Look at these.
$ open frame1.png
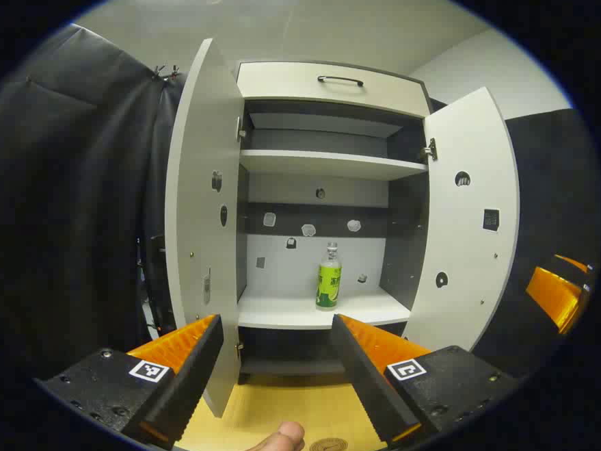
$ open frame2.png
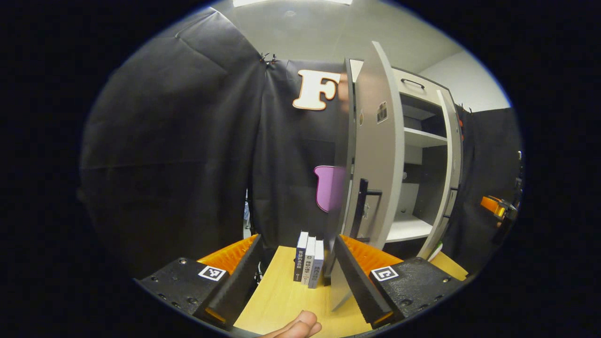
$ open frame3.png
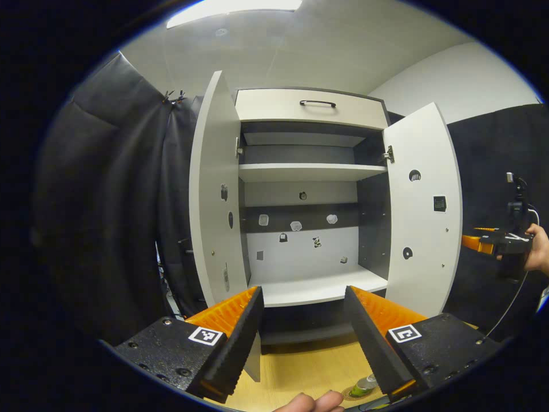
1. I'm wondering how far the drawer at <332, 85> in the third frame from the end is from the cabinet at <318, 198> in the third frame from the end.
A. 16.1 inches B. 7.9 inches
A
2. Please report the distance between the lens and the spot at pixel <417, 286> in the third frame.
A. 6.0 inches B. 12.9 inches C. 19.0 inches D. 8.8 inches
B
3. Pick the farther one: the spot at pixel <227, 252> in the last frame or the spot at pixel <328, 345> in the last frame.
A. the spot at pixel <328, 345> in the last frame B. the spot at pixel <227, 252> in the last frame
A
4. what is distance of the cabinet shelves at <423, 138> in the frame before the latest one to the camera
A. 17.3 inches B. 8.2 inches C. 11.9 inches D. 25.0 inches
A
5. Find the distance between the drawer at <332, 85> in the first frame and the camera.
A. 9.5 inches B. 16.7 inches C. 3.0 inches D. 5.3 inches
B
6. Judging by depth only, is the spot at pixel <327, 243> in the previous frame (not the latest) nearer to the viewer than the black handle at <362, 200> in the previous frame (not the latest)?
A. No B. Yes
A
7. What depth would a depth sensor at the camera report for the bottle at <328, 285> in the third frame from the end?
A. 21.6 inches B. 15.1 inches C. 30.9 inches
A
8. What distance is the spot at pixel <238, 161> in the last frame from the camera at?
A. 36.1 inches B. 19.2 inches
B
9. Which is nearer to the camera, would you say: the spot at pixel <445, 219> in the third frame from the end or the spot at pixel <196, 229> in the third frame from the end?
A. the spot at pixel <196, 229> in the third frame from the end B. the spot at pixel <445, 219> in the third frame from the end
A
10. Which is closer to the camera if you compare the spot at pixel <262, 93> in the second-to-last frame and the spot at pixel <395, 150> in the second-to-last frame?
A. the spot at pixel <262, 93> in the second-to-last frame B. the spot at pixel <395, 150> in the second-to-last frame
B
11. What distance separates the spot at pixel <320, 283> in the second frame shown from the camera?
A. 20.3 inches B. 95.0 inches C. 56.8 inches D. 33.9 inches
A
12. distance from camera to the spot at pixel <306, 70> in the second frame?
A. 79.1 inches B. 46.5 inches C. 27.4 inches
C
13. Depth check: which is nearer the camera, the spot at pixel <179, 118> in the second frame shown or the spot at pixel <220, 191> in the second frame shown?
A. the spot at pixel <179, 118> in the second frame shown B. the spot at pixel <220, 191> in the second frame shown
A
